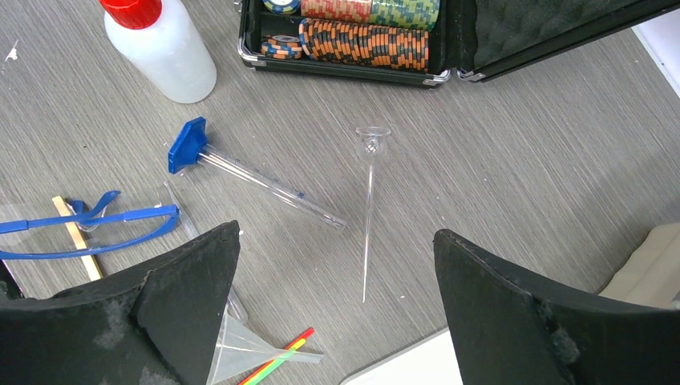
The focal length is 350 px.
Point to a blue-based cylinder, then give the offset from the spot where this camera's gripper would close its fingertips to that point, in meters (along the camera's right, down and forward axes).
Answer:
(257, 180), offset (-0.081, -0.030, 0.194)

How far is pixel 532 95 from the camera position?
1.275 feet

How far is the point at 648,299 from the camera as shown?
30.8 centimetres

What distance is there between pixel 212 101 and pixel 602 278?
45.7 centimetres

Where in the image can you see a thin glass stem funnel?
[369,201]

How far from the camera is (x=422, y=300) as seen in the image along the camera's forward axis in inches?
13.85

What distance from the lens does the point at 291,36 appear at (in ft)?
1.139

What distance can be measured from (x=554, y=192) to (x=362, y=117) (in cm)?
22.7

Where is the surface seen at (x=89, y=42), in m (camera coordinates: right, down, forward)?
(-0.251, -0.150, 0.340)

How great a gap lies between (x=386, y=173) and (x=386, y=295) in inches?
4.88

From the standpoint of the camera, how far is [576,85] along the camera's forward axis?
396 millimetres

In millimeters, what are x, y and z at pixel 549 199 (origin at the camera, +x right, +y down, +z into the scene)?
(228, 6, 379)

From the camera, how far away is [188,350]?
4.00 inches

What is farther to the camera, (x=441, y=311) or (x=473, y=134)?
(x=473, y=134)

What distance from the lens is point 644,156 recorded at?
397 millimetres

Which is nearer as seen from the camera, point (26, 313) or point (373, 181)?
point (26, 313)

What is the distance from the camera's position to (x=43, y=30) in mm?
337

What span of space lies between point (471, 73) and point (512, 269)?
0.912ft

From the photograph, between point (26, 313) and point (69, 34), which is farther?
point (69, 34)
